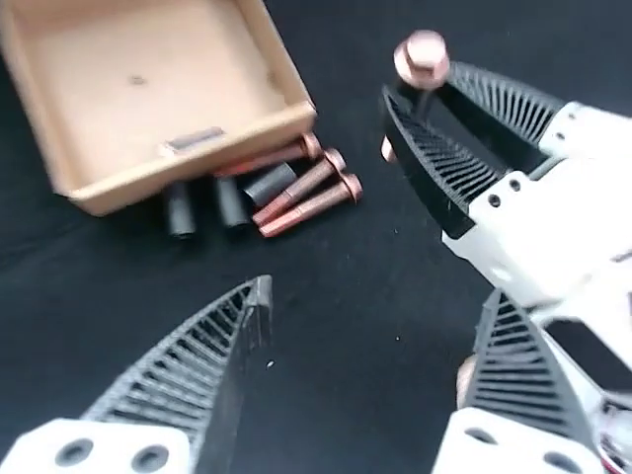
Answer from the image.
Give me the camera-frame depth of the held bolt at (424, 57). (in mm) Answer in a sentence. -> Seen from the camera, the held bolt at (424, 57) lies at a depth of 168 millimetres.
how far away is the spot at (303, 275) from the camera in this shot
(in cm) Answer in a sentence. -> The distance between the lens and the spot at (303, 275) is 30.7 centimetres.
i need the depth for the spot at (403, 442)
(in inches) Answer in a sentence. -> In this image, the depth of the spot at (403, 442) is roughly 11.3 inches.
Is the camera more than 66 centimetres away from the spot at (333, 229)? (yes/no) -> No
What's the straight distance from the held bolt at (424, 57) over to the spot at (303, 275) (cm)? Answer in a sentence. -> The held bolt at (424, 57) and the spot at (303, 275) are 17.4 centimetres apart.
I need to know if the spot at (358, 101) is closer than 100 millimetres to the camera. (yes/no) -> No
